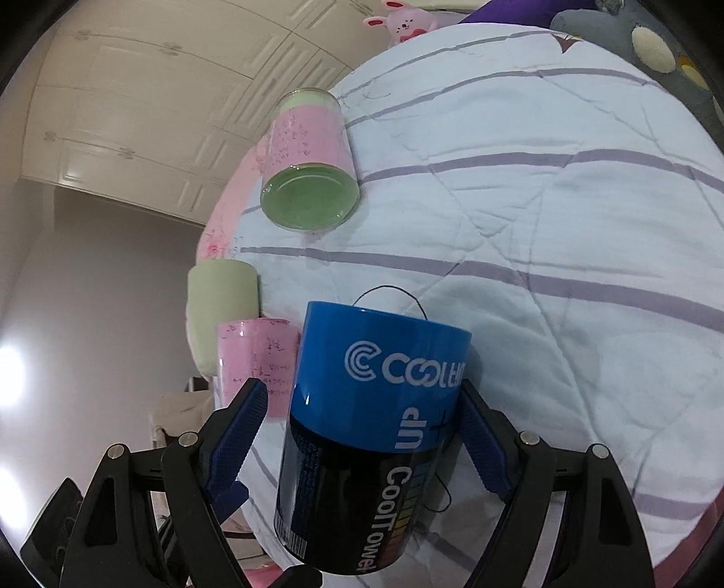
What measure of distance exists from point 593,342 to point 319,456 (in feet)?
0.339

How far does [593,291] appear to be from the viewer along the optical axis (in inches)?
2.93

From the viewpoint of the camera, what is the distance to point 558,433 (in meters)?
0.075

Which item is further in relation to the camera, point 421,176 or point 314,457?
point 421,176

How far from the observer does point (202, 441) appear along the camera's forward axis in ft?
0.233

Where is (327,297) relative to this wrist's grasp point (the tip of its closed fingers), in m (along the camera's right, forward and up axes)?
(-0.021, 0.062, 0.045)

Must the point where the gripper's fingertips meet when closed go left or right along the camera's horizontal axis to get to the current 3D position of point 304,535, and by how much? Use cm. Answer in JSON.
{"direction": "left", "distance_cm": 2.1}

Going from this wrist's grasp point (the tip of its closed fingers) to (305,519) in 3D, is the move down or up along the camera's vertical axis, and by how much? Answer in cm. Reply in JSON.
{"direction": "down", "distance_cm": 4.0}

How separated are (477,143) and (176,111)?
78.12 inches

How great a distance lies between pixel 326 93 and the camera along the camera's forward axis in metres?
0.196

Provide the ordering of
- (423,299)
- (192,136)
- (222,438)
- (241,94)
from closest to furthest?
(222,438) → (423,299) → (241,94) → (192,136)

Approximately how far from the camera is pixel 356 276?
174 mm

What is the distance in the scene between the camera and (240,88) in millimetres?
1212

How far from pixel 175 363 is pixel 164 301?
0.685 m

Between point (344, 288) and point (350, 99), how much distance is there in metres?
0.211

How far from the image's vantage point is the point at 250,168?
1.124m

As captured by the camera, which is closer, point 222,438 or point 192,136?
point 222,438

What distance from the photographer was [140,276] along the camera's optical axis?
2320 mm

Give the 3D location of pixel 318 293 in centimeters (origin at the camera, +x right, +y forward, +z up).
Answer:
(-2.8, 20.1, 1.2)

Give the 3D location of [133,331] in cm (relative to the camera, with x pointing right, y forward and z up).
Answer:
(-219.1, 208.0, -20.9)

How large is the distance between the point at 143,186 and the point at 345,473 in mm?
2318

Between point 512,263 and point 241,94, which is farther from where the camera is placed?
point 241,94

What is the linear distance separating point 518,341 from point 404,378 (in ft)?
0.172

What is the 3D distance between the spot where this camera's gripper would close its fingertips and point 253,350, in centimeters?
7.9

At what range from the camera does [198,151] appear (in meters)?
1.455

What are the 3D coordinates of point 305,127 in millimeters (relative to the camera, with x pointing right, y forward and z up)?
(-36, 164, 129)

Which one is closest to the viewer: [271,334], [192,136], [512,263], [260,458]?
[512,263]
